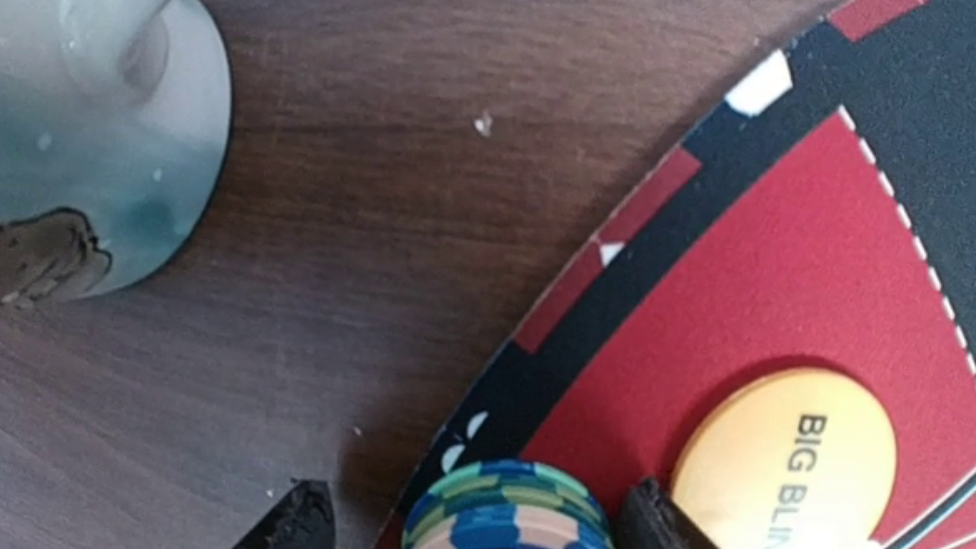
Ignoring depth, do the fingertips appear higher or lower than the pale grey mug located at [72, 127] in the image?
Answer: Lower.
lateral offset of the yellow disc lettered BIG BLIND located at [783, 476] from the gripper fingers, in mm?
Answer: 58 mm to the right.
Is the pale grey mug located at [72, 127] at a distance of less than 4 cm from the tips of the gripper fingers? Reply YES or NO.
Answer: NO.
